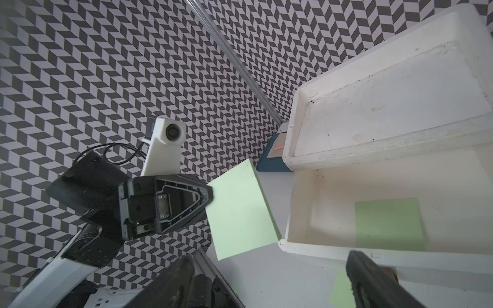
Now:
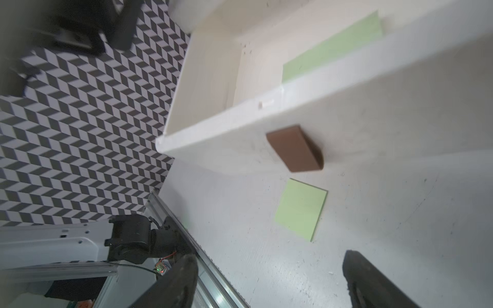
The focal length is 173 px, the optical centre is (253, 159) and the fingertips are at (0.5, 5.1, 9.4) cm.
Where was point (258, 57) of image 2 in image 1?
[331, 185]
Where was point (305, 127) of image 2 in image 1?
[396, 269]
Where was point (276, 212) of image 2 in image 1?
[331, 295]
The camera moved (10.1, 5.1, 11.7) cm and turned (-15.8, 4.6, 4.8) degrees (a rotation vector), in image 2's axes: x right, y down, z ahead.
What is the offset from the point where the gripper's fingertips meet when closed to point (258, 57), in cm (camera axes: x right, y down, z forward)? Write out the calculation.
In image 1: (331, 185)
Lens distortion: small, but non-square pixels can throw off triangulation
Depth ≈ 20.4 cm
Right of the camera ≈ 0.6 cm
Down from the camera ≈ -11.2 cm
Offset = (right, down, depth) - fingertips = (0.6, -11.2, 20.4) - (0.5, 5.1, 9.4) = (0.1, -16.3, 11.0) cm
Between the fingers? no
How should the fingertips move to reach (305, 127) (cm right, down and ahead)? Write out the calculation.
In image 1: (396, 269)
Lens distortion: small, but non-square pixels can throw off triangulation
Depth ≈ 7.9 cm
Right of the camera = (x - centre x) * depth / focal length = (305 - 253) * 7.9 / 173 = 2.4 cm
Down from the camera = (y - centre y) * depth / focal length = (127 - 159) * 7.9 / 173 = -1.5 cm
Offset = (right, down, depth) - fingertips = (2.4, -1.5, 7.9) - (0.5, 5.1, 9.4) = (1.9, -6.6, -1.5) cm
Between the fingers? no
